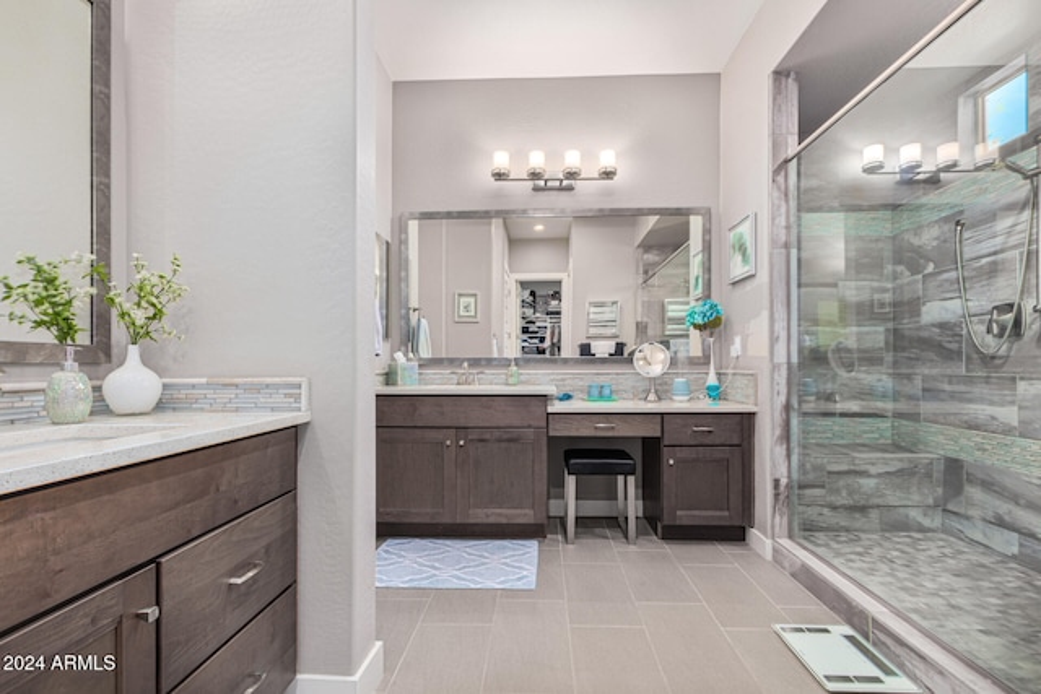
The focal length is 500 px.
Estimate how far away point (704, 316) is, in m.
3.123
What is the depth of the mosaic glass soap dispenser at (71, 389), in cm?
117.1
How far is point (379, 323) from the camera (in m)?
3.032
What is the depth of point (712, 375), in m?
3.117
